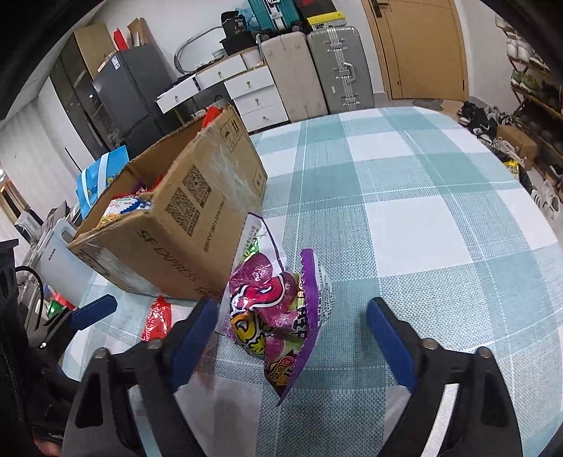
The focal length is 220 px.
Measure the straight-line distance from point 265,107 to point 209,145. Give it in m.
1.63 meters
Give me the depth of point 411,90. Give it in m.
1.49 meters
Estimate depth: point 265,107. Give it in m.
1.43 meters
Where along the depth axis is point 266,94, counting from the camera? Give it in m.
1.34 meters
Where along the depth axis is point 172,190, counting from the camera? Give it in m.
0.10 meters
